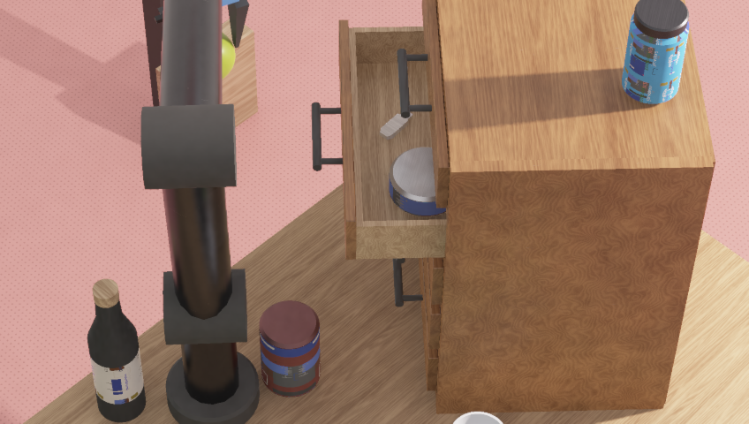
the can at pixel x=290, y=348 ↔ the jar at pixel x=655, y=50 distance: 0.6m.
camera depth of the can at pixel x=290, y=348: 2.5m.
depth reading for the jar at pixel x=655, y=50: 2.2m.
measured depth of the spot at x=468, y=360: 2.5m.
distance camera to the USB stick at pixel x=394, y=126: 2.5m.
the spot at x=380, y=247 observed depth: 2.3m.
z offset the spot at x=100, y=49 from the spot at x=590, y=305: 1.9m.
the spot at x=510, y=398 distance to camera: 2.5m.
